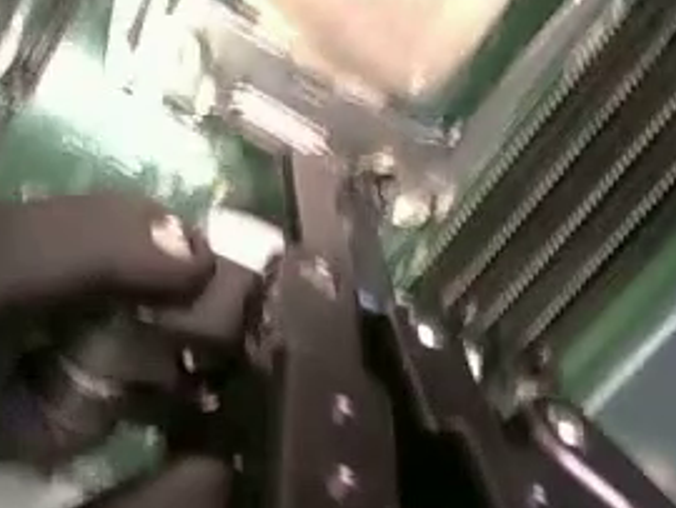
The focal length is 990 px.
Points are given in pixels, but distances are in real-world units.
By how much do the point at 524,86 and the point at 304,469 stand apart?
12.9cm

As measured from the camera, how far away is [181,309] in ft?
0.364

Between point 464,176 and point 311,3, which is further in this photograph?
point 464,176

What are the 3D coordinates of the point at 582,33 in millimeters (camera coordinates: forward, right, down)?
(191, 45, -41)

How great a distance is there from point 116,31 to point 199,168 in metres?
0.032

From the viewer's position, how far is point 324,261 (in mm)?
130

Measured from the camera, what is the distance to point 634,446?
207 millimetres

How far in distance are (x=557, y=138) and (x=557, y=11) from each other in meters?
0.025

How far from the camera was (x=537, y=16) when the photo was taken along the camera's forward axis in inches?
7.41

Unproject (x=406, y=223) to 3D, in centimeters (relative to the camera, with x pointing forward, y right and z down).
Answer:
(20.5, 1.4, -0.6)

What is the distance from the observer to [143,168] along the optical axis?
19.9cm

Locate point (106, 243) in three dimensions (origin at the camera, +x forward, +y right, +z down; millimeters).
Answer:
(103, -24, -1)

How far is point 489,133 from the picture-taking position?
0.651ft

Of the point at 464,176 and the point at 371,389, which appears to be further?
the point at 464,176

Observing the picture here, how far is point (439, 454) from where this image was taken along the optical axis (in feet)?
0.341

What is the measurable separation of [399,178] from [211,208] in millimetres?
39

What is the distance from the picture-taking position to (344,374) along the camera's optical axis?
101 millimetres

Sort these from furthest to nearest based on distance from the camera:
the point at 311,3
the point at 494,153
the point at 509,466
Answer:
the point at 494,153, the point at 311,3, the point at 509,466

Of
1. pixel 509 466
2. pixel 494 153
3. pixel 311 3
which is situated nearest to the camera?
pixel 509 466

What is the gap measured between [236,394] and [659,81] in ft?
0.414

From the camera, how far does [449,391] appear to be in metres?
0.116

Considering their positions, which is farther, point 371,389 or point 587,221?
point 587,221
